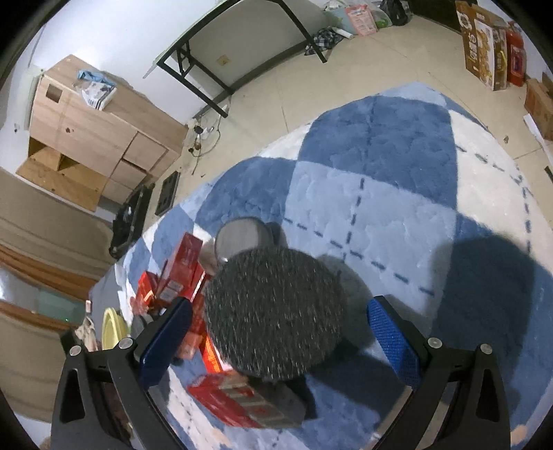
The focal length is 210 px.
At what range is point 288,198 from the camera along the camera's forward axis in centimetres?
19.6

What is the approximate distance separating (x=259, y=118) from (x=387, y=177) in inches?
46.32

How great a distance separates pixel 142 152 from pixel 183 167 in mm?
473

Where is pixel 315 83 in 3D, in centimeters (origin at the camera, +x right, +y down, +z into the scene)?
(19.7, -83.6, 96.2)

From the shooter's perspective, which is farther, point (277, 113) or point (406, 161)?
point (277, 113)

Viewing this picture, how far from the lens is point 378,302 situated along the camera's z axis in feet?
0.320

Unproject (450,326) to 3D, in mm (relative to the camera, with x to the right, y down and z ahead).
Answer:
(107, 58, 91)

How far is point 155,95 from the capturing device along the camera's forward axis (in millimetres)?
1336

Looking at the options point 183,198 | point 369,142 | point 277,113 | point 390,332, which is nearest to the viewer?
point 390,332

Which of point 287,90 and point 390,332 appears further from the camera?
point 287,90

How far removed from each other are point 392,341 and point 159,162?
201.4 centimetres

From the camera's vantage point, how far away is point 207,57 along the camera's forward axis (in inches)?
46.05

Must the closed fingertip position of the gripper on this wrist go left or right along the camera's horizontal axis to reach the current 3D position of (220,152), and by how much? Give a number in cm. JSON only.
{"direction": "left", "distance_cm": 37.5}

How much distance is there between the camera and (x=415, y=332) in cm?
6.9

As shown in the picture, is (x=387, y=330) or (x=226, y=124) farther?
(x=226, y=124)

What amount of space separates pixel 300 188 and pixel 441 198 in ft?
0.400

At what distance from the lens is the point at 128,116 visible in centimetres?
116.6

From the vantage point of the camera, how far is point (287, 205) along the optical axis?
0.195 meters

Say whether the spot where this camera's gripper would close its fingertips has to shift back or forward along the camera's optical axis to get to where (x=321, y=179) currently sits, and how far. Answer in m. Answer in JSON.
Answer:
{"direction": "forward", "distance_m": 0.053}

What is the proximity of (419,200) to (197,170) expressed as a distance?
141.5 centimetres

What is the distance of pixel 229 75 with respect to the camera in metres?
1.362

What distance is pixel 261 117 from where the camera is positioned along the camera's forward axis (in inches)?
43.73

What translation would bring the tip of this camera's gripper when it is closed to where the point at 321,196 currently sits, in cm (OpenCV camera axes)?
(3.4, -6.8, 4.7)

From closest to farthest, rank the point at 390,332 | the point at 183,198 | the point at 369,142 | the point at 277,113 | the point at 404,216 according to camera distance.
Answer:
1. the point at 390,332
2. the point at 404,216
3. the point at 369,142
4. the point at 277,113
5. the point at 183,198

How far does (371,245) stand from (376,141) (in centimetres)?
9.8

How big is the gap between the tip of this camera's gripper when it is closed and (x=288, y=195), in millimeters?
99

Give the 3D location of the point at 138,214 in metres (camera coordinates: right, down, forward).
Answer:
(-1.237, -0.162, 1.559)
